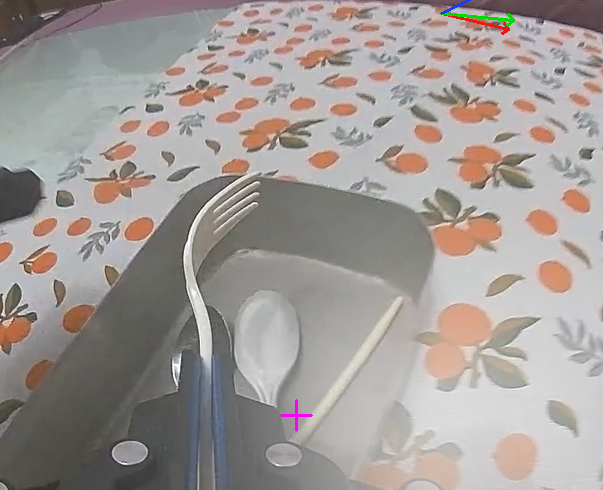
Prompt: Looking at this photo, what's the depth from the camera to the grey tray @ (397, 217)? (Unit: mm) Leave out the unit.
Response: 192

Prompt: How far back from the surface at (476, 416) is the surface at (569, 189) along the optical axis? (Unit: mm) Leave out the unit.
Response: 84

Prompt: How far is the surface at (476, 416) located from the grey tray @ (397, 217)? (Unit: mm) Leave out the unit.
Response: 95

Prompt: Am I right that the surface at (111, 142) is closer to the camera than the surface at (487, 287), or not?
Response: no

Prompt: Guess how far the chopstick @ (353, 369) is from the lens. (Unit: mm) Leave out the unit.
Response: 197

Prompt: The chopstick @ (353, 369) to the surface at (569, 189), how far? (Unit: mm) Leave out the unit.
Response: 194

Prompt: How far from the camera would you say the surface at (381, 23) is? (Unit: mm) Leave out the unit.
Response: 476

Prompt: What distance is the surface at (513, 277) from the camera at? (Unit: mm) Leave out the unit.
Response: 223

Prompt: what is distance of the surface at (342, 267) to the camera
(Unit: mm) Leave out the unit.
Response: 235

